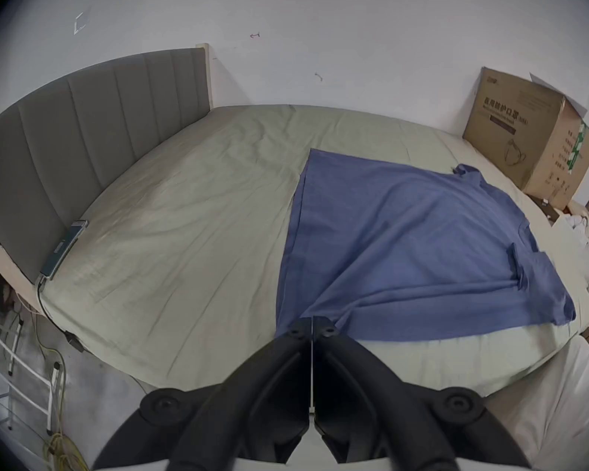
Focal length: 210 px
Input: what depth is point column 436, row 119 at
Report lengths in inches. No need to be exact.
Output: 36in.
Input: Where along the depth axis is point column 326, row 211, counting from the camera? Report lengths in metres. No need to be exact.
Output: 0.36m.
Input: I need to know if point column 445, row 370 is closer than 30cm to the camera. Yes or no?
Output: Yes.
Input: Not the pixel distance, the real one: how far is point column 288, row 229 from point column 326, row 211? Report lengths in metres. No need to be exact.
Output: 0.08m.
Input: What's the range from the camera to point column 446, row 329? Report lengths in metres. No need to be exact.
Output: 0.21m.
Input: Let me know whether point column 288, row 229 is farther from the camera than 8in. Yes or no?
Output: Yes.
